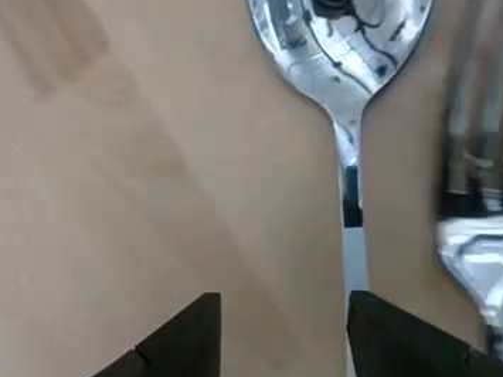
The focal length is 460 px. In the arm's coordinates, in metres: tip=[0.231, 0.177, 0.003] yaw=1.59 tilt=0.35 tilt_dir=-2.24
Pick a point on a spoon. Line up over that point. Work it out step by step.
Spoon: at (340, 30)
Going straight down, the gripper lands at: (290, 300)
Offset right in the image: about 0.010 m
Offset up in the image: about 0.064 m
Image right, in the arm's axes = (cos(yaw), sin(yaw)) = (cos(1.59), sin(1.59)) = (-0.019, 1.000)
Image up, in the arm's axes = (-sin(yaw), cos(yaw)) = (-1.000, -0.019)
Move = offset right * image right + offset up * image up = 0.010 * (-0.019, 1.000) + 0.064 * (-1.000, -0.019) = (-0.064, 0.009) m
Goal = tip + move = (0.231, 0.177) + (-0.064, 0.009) = (0.167, 0.186) m
Length of the move = sqrt((-0.064)^2 + 0.009^2) = 0.065 m
Lined up to begin with (within 0.02 m)? 0.065 >= 0.02, so no
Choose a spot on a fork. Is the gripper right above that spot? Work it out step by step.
Fork: at (500, 206)
Going straight down, the gripper lands at: (290, 300)
Offset right in the image: about 0.046 m
Offset up in the image: about 0.024 m
Image right, in the arm's axes = (cos(yaw), sin(yaw)) = (cos(1.59), sin(1.59)) = (-0.019, 1.000)
Image up, in the arm's axes = (-sin(yaw), cos(yaw)) = (-1.000, -0.019)
Move = offset right * image right + offset up * image up = 0.046 * (-0.019, 1.000) + 0.024 * (-1.000, -0.019) = (-0.025, 0.046) m
Goal = tip + move = (0.231, 0.177) + (-0.025, 0.046) = (0.206, 0.223) m
Length of the move = sqrt((-0.025)^2 + 0.046^2) = 0.052 m
Lined up (within 0.02 m)? 0.052 >= 0.02, so no
